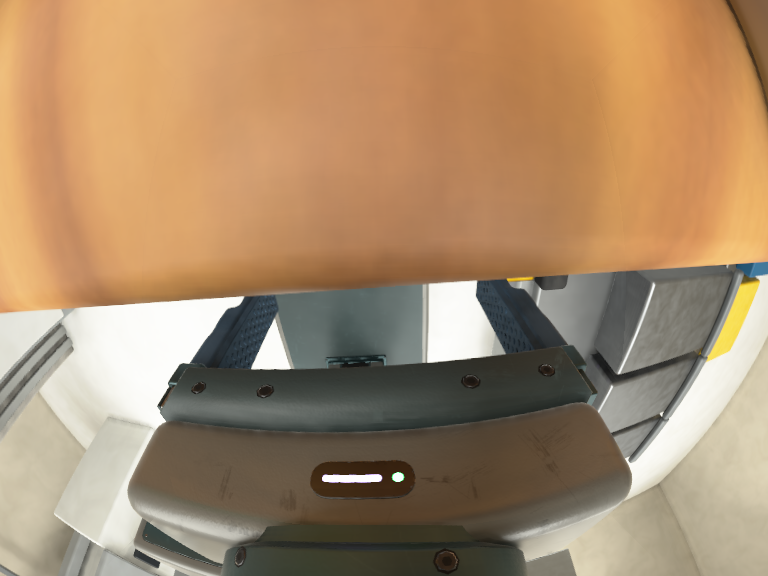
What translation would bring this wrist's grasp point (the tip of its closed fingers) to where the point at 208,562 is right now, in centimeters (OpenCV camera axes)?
(-18.0, 29.0, 3.0)

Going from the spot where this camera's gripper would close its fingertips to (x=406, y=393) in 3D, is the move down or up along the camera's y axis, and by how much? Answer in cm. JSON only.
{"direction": "down", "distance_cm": 2.5}

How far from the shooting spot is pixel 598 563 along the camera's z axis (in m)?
2.28

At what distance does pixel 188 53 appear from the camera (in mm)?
27

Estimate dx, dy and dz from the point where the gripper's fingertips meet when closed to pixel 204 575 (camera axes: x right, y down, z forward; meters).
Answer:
(-0.185, 0.305, 0.019)

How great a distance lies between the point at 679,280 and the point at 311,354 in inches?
45.60

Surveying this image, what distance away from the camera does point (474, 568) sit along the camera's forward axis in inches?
1.16

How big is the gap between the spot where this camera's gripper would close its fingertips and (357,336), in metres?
0.71

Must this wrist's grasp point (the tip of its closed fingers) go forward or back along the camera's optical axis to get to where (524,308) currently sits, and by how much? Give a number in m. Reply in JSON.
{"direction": "back", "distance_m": 0.047}

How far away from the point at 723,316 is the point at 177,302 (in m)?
2.22

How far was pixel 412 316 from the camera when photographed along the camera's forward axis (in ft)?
2.71

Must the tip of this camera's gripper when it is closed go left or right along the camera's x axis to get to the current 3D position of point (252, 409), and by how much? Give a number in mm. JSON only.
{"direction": "left", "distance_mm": 26}

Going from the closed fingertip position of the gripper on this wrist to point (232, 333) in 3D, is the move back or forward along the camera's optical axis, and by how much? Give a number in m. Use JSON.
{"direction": "back", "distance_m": 0.049}

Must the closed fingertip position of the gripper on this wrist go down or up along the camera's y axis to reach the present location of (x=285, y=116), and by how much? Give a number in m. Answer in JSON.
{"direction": "up", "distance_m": 0.021}

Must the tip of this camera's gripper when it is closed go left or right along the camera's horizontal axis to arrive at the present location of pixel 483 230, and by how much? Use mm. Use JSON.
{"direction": "right", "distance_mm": 19}

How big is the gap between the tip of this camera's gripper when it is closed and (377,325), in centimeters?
68.1

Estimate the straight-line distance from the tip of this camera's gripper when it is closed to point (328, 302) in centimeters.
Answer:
65.2

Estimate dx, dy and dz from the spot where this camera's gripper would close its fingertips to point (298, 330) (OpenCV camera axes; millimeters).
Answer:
(-236, 120, 677)

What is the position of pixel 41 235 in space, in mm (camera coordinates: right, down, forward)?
(-76, -12, 37)

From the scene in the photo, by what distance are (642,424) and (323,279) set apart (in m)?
1.70
